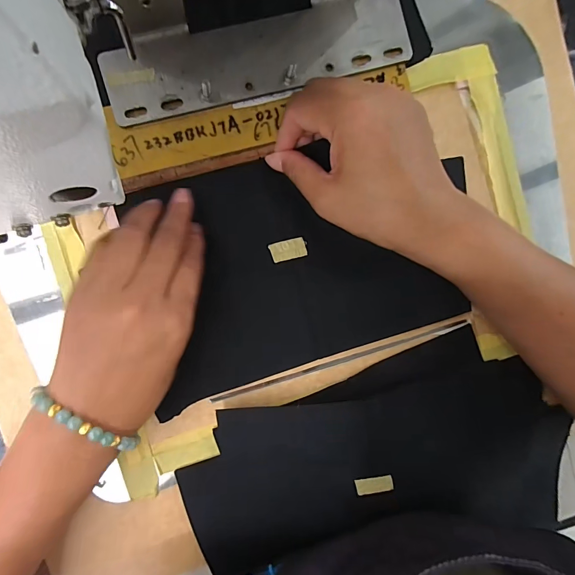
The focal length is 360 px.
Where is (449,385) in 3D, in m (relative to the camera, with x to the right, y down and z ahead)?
(0.124, 0.077, 0.280)

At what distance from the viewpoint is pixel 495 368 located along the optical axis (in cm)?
29.1

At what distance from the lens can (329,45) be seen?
0.889 feet

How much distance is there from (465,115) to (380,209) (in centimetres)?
14.8

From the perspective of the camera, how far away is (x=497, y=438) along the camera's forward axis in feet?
0.949

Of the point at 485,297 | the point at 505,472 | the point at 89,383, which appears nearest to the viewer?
the point at 89,383

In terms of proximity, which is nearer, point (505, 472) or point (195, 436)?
point (195, 436)

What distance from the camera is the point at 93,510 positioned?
244mm

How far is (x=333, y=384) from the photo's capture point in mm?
270

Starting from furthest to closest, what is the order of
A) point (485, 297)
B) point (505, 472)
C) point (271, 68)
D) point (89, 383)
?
point (505, 472) → point (271, 68) → point (485, 297) → point (89, 383)

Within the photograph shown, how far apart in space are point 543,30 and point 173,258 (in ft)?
1.134

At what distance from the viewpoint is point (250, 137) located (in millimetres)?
263

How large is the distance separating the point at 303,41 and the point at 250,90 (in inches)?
2.05

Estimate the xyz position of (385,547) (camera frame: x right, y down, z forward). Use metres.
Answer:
(0.058, 0.154, 0.207)

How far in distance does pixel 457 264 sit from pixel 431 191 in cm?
4.7

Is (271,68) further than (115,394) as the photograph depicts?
Yes

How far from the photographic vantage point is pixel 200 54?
10.07 inches

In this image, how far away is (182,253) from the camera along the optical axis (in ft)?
0.731

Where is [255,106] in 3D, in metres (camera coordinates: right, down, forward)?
(-0.024, -0.129, 0.263)

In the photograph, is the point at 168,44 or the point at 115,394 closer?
the point at 115,394

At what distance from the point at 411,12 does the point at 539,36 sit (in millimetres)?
112

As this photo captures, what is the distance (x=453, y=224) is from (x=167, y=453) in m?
0.246

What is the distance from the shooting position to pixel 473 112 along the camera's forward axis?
299 mm
